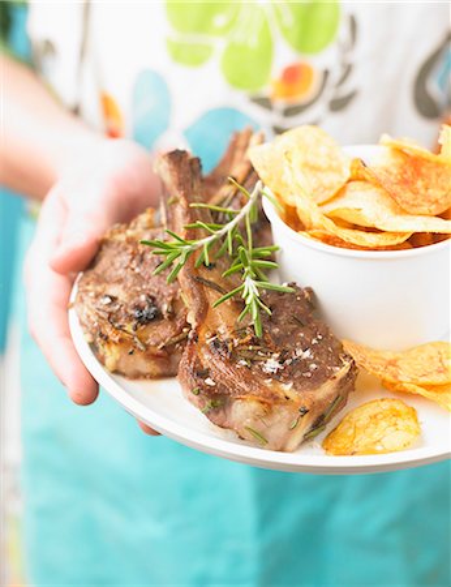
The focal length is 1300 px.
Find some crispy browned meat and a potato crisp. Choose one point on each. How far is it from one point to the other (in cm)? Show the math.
Crispy browned meat: pixel (241, 360), depth ≈ 48.8 cm
Potato crisp: pixel (374, 429), depth ≈ 48.9 cm
Gap in the image plane ≈ 5.6 cm
Depth gap = 48.9 - 48.8 = 0.1 cm
Distance = sqrt(gap in the image plane^2 + depth gap^2) = sqrt(5.6^2 + 0.1^2) = 5.6 cm
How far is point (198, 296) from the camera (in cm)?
50.7
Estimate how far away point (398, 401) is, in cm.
50.6
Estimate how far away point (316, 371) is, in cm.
48.8
